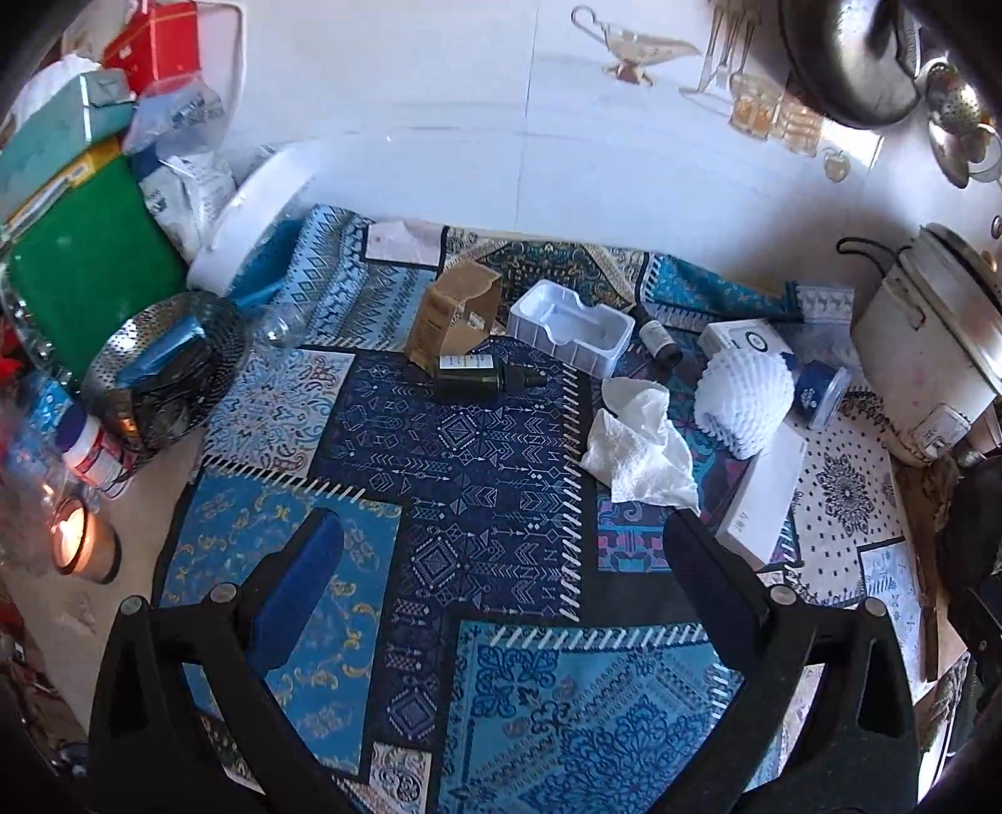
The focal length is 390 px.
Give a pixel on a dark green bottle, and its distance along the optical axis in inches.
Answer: (483,379), 12 in
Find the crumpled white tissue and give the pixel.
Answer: (639,448)
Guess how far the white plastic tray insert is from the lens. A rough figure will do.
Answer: Around 15 in
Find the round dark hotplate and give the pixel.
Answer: I don't see a round dark hotplate.
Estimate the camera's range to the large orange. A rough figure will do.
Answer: I can't see the large orange here.
